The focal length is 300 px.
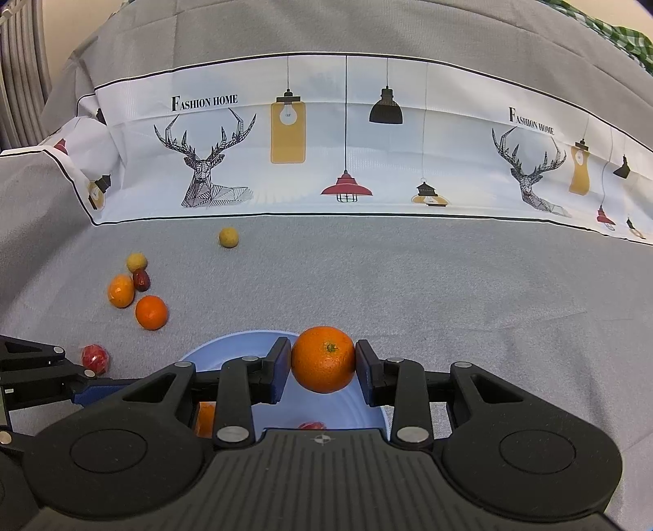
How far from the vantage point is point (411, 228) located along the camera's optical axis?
41.8cm

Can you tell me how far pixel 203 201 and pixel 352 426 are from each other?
0.414 metres

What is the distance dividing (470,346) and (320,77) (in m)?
0.460

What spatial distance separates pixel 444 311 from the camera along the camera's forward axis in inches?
12.38

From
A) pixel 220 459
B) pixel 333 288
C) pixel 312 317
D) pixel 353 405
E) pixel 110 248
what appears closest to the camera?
pixel 220 459

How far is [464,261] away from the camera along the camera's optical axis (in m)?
0.371

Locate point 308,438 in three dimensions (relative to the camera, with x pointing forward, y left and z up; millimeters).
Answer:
(56, 3, -34)

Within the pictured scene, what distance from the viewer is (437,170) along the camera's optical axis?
49.7cm

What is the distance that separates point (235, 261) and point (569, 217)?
2.043ft

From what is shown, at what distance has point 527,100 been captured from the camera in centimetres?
41.2

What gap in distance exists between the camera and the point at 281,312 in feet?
1.048

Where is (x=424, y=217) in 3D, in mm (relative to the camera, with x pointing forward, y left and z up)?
(439, -152, 85)

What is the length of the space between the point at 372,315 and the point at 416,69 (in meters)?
0.415

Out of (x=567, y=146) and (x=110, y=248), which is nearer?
(x=110, y=248)

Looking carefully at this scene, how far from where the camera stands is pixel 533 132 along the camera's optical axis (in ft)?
1.438

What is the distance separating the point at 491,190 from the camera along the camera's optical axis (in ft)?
1.609

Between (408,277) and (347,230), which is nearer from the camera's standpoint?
(408,277)

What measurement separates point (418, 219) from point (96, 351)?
0.452 m

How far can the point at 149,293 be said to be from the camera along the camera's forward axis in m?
0.332

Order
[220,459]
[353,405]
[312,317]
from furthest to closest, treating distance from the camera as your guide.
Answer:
[312,317] > [353,405] > [220,459]

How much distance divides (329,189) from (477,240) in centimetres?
24.6

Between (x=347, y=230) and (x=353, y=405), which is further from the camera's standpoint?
(x=347, y=230)

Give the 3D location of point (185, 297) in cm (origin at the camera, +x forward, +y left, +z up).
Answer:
(33.1, 16.1, -2.7)
